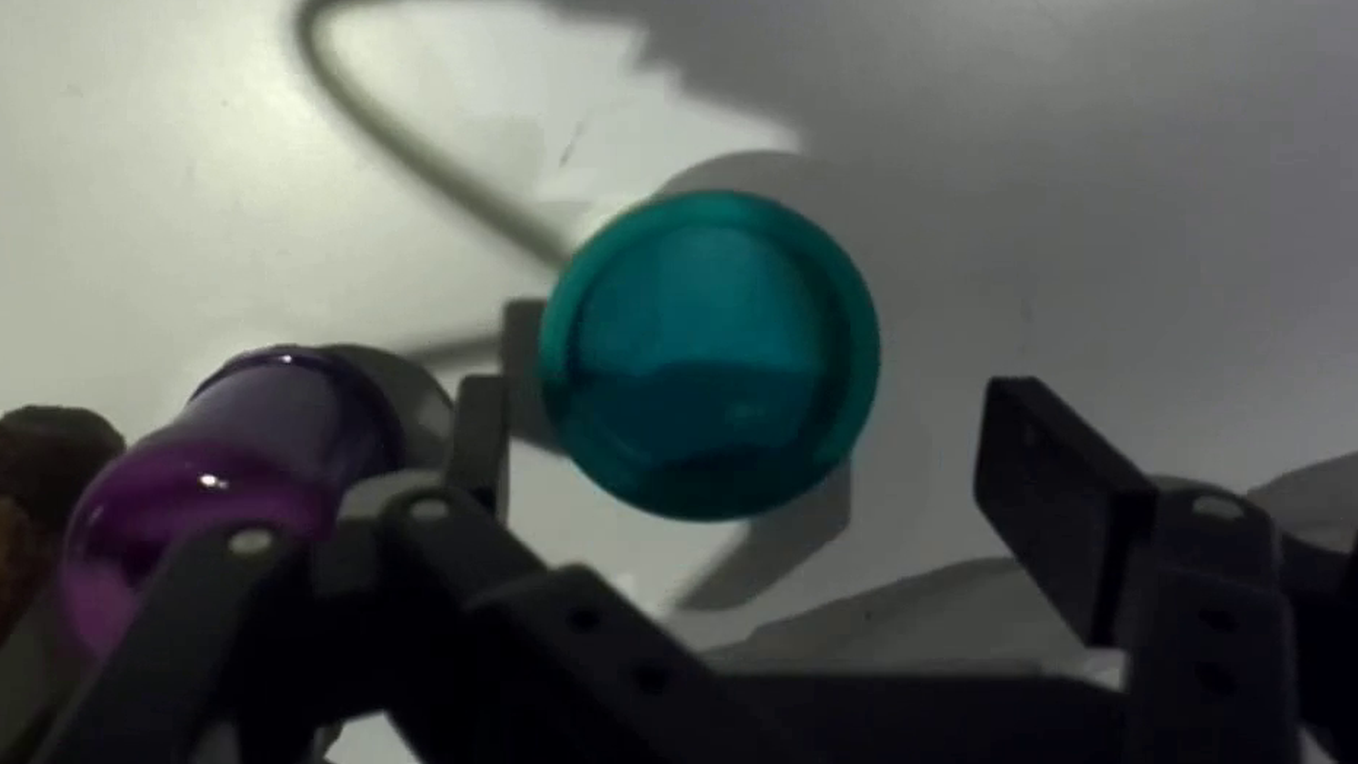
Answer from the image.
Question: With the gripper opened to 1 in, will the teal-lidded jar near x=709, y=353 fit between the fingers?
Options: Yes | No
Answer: No

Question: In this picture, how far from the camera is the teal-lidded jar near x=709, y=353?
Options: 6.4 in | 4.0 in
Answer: 6.4 in

